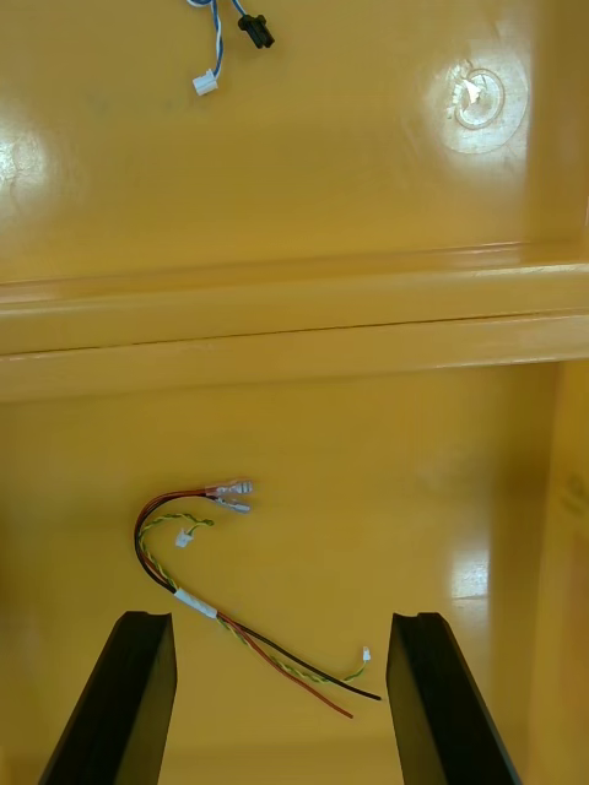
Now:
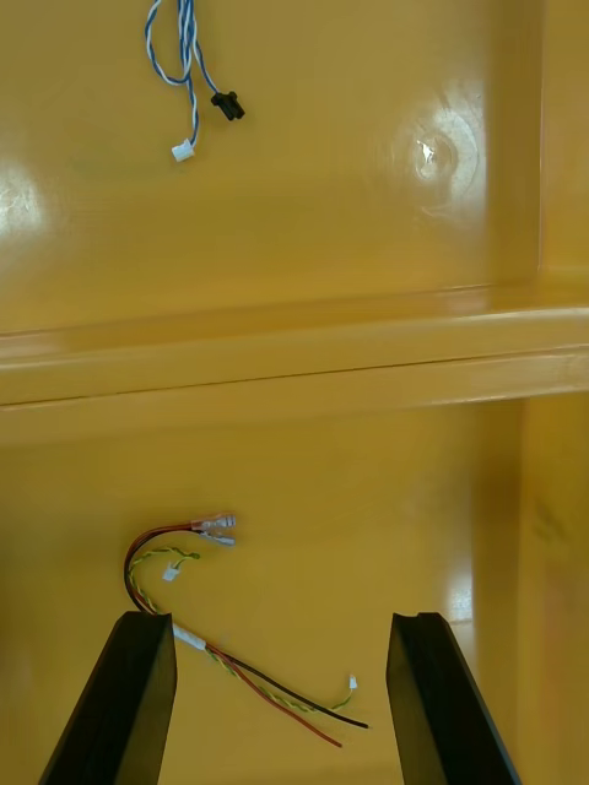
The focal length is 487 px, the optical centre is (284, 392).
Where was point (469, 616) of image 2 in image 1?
[488, 592]
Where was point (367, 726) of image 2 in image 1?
[380, 698]
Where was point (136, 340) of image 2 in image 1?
[155, 287]
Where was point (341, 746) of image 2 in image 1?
[352, 717]
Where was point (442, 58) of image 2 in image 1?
out of view
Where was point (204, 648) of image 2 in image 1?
[215, 616]
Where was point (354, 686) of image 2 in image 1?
[367, 658]
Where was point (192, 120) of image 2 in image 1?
[215, 48]
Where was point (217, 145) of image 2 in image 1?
[243, 78]
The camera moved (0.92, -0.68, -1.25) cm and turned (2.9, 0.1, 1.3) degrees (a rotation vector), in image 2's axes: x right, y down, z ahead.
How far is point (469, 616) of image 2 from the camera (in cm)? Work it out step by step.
Match in image 1: (488, 592)
Lens distortion: small
Corrected for the turn = (488, 592) rotated by (-2.9, -0.1, -1.3) degrees = (496, 616)
Shift in x = 496 - 469 = 27 px
Pixels from centre = 496 - 284 = 212 px
Depth = (focal length * move right - pixels from centre * move ahead) / shift = (487 * 0.92 - 212 * (-1.25)) / 27 = (448.04 - (-265)) / 27 = 713.04 / 27 = 26.4 cm
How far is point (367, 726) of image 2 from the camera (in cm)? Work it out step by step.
Match in image 1: (380, 698)
Lens distortion: too large to triangulate
Depth: about 26.8 cm
